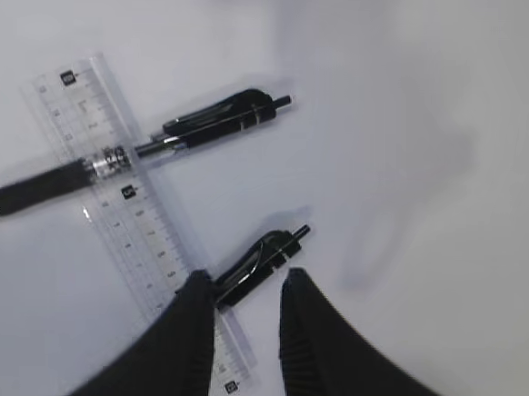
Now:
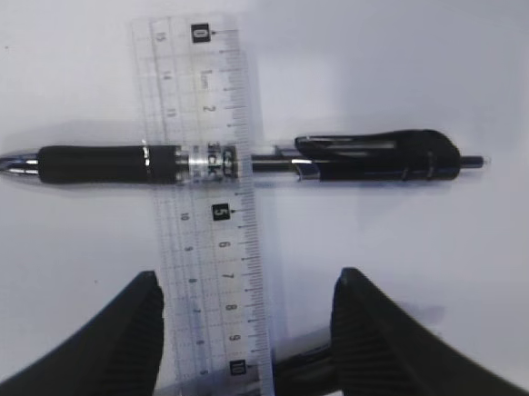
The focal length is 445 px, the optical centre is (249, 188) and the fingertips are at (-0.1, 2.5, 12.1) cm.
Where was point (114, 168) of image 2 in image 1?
[46, 188]
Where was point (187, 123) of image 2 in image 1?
[82, 140]
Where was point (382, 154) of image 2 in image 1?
[224, 117]
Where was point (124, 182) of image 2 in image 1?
[57, 196]
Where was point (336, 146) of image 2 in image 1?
[193, 121]
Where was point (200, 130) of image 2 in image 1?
[92, 142]
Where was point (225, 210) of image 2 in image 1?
[131, 190]
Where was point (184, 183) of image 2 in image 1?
[96, 181]
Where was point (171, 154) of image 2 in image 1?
[80, 165]
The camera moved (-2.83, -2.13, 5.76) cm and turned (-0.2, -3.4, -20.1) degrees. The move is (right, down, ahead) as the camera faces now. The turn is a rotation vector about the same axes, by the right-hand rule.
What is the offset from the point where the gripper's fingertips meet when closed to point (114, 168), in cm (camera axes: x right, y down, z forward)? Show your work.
In image 1: (46, 188)
Lens distortion: small
With the camera's turn undone = (46, 188) rotated by (0.2, 3.4, 20.1) degrees = (89, 123)
Parallax in y = 123 − 168 = -45 px
Pixels from centre = 123 − 188 = -65 px
Depth = (focal length × move down − pixels from centre × move ahead) ÷ parallax = (445 × (-2.13) − (-65) × 5.76) ÷ (-45) = (-947.85 − (-374.4)) ÷ (-45) = -573.45 ÷ (-45) = 12.7 cm
Right of the camera = (x − centre x) × depth ÷ focal length = (114 − 249) × 12.7 ÷ 445 = -3.9 cm
Down from the camera = (y − centre y) × depth ÷ focal length = (168 − 188) × 12.7 ÷ 445 = -0.6 cm
From the fingertips = (right, down, depth) − fingertips = (-3.9, -0.6, 12.7) − (-0.1, 2.5, 12.1) = (-3.8, -3.1, 0.6) cm
Would closing now pinch that exact spot? no
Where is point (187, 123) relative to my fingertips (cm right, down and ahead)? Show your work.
In image 1: (82, 140)
Lens distortion: small
With the camera's turn undone = (82, 140) rotated by (0.2, 3.4, 20.1) degrees = (137, 90)
Parallax in x = 137 − 187 = -50 px
Pixels from centre = 137 − 249 = -112 px
Depth = (focal length × move right − pixels from centre × move ahead) ÷ parallax = (445 × (-2.83) − (-112) × 5.76) ÷ (-50) = (-1259.35 − (-645.12)) ÷ (-50) = -614.23 ÷ (-50) = 12.3 cm
Right of the camera = (x − centre x) × depth ÷ focal length = (187 − 249) × 12.3 ÷ 445 = -1.7 cm
Down from the camera = (y − centre y) × depth ÷ focal length = (123 − 188) × 12.3 ÷ 445 = -1.8 cm
From the fingertips = (right, down, depth) − fingertips = (-1.7, -1.8, 12.3) − (-0.1, 2.5, 12.1) = (-1.6, -4.3, 0.2) cm
Would closing now pinch that exact spot? no
